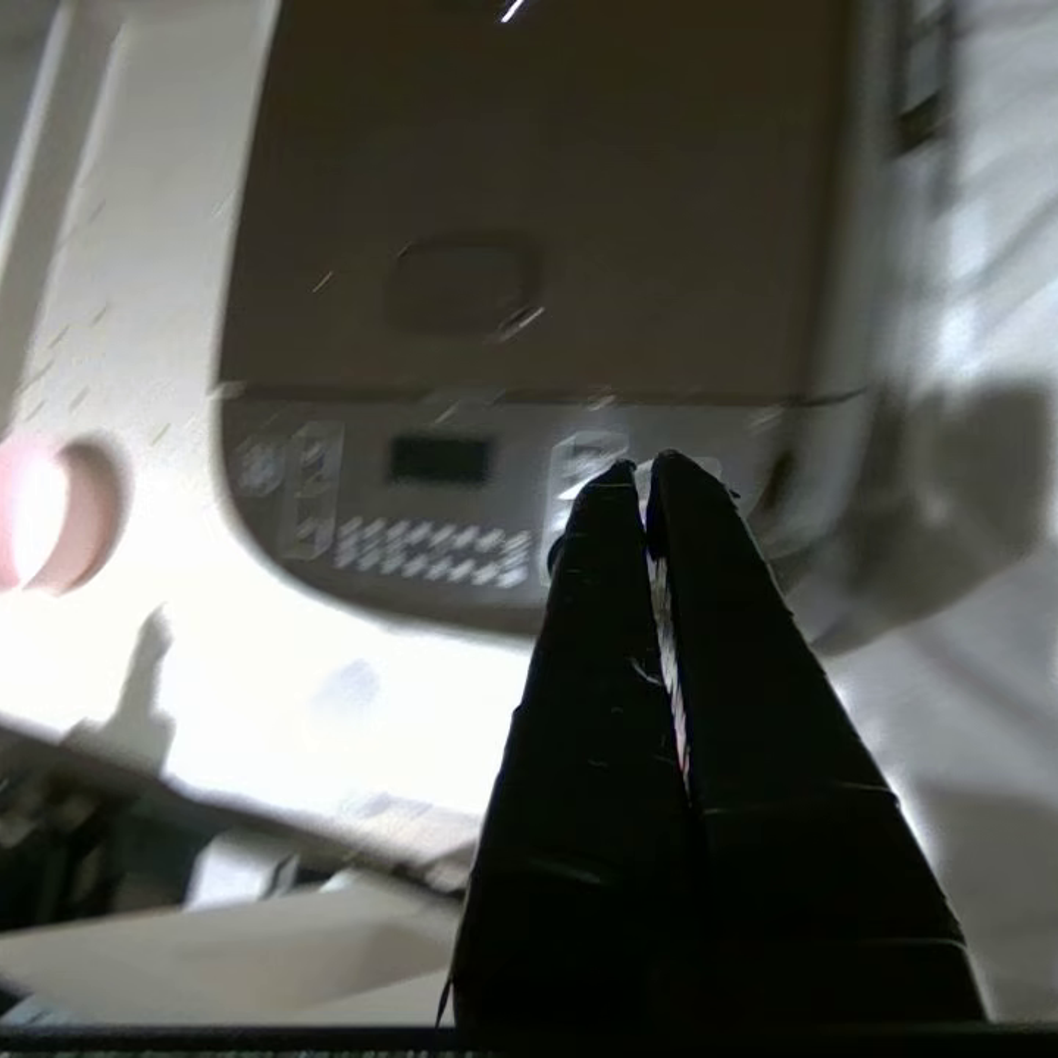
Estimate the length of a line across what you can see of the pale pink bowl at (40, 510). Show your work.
Real size ≈ 11.1 cm
Edge pixels: (23, 585), (56, 449)
Size in the image = √((56 - 23)² + (585 - 449)²) = 140 px
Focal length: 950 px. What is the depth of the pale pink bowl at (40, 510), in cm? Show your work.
Distance = focal length · real size / size in the image = 950 · 11.1 / 140 = 75.3 cm
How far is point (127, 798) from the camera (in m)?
0.658
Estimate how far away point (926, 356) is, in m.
0.425
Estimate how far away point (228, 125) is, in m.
0.690
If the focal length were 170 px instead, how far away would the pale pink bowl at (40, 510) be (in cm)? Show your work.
Distance = focal length · real size / size in the image = 170 · 11.1 / 140 = 13.5 cm
